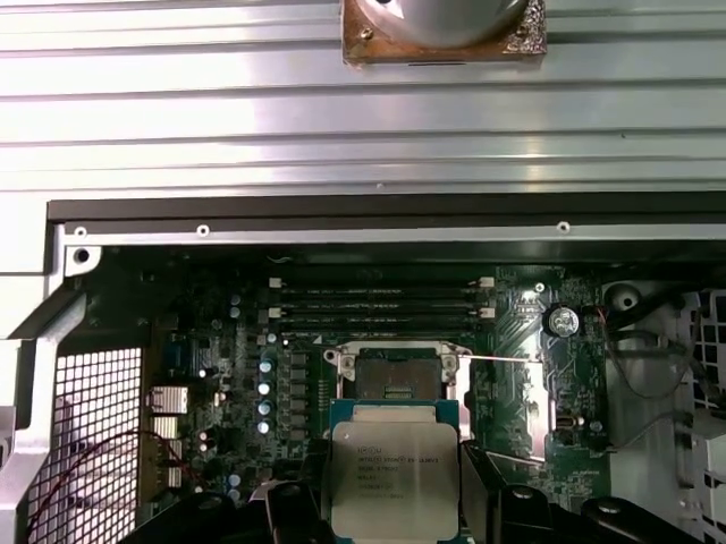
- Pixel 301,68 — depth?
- 357 mm
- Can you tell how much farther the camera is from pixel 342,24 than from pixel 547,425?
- 96 mm
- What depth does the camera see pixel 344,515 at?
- 151 mm
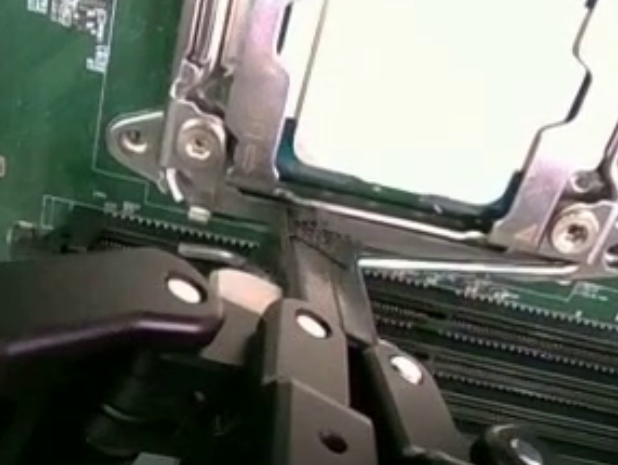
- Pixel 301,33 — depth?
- 142 mm
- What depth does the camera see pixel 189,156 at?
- 153 mm
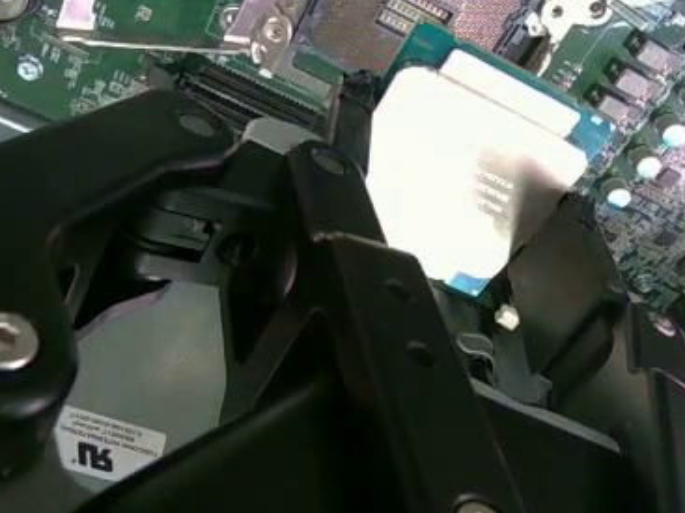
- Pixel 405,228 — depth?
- 160 mm
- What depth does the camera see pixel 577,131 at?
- 145 mm
